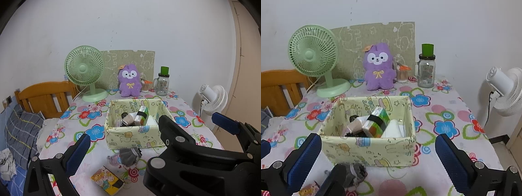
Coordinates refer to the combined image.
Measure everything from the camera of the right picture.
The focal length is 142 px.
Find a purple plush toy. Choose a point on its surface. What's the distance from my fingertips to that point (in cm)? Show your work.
Where the fingertips would meet: at (379, 133), depth ≈ 12.9 cm
Purple plush toy: at (378, 66), depth ≈ 59.4 cm
Forward = object depth - fingertip depth = 59.4 - 12.9 = 46.5 cm
Right of the fingertips ≈ 0.0 cm
Down from the fingertips ≈ -15.7 cm
Total distance = sqrt(forward^2 + right^2 + down^2) = sqrt(46.5^2 + 0.0^2 + (-15.7)^2) = 49.1 cm
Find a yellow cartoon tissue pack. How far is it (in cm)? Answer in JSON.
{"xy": [308, 190], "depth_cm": 23.1}
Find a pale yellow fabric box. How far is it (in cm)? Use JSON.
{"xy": [333, 144], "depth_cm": 25.4}
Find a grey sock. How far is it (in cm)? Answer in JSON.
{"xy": [354, 174], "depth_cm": 24.3}
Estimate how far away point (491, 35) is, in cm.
55.5
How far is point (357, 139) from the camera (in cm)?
24.3
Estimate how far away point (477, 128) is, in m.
0.343
